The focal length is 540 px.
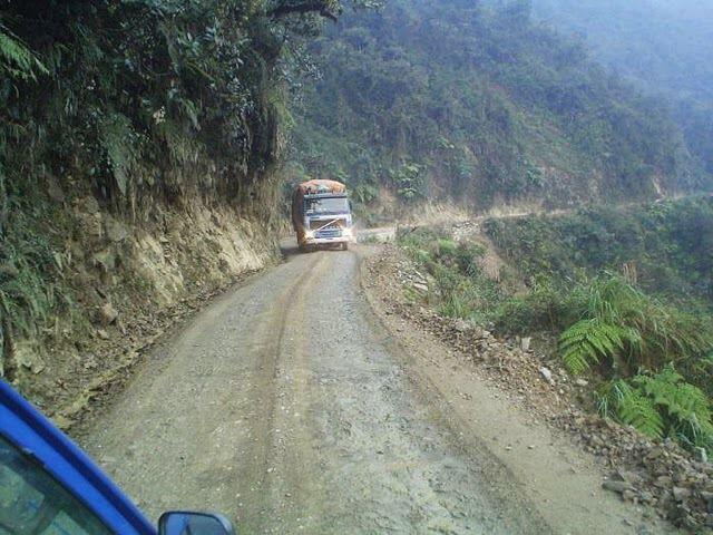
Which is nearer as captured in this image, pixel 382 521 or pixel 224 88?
pixel 382 521

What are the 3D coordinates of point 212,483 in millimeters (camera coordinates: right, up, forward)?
(-1155, -1727, 4359)

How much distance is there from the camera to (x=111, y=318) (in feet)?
25.7

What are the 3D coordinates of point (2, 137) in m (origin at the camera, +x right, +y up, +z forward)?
(-4.12, 1.51, 6.34)

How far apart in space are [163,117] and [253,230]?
7.41m

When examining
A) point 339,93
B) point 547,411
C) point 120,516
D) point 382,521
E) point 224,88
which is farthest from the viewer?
point 339,93

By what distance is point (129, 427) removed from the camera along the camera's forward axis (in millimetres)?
5355

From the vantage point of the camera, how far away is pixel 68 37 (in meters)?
7.41

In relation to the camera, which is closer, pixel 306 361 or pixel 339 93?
pixel 306 361

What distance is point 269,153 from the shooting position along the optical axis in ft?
56.9

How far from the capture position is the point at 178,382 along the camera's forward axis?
6.44 m

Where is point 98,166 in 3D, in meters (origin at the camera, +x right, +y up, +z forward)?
(-3.94, 1.54, 8.32)

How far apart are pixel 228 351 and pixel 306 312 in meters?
2.34

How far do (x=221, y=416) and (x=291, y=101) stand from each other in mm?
15321

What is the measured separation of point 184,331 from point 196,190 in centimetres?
549

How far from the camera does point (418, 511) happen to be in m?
4.02

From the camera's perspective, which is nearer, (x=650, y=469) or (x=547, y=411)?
(x=650, y=469)

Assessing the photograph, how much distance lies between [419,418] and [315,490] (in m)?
1.57

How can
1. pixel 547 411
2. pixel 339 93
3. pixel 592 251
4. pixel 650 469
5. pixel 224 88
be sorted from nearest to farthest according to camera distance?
pixel 650 469 < pixel 547 411 < pixel 224 88 < pixel 592 251 < pixel 339 93

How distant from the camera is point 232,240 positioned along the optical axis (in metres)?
15.1

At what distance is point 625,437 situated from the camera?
16.9 feet

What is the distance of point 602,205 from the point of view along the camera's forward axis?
4541 cm

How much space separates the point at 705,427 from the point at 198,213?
36.1ft
